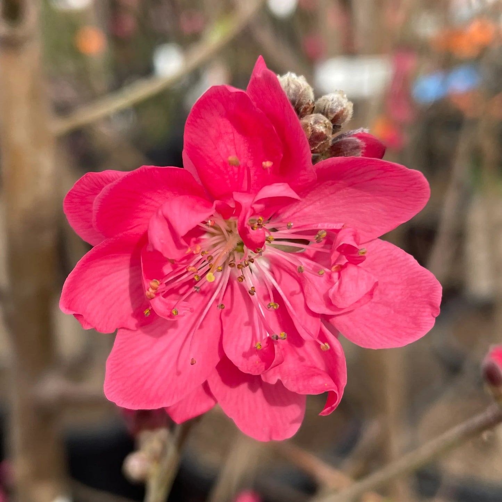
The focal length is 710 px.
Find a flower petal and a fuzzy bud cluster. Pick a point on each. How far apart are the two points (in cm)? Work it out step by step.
Flower petal: pixel (361, 196), depth ≈ 8.0 cm
Fuzzy bud cluster: pixel (320, 117), depth ≈ 8.0 cm
Offset across the image ≈ 1.0 cm
Depth offset = 8.0 - 8.0 = 0.0 cm
Distance = sqrt(offset across the image^2 + depth offset^2) = sqrt(1.0^2 + 0.0^2) = 1.0 cm
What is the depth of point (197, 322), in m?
0.085
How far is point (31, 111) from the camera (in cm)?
10.0
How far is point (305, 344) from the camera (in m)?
0.084
